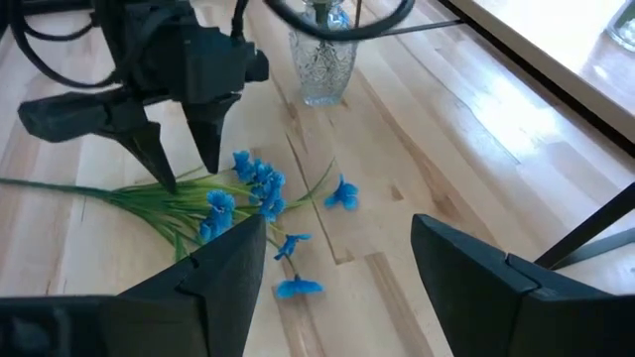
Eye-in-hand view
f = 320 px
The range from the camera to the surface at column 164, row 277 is 64mm.
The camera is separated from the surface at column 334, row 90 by 384mm.
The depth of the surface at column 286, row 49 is 482mm.
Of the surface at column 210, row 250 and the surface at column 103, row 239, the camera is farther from the surface at column 103, row 239.
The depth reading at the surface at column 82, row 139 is 359mm.
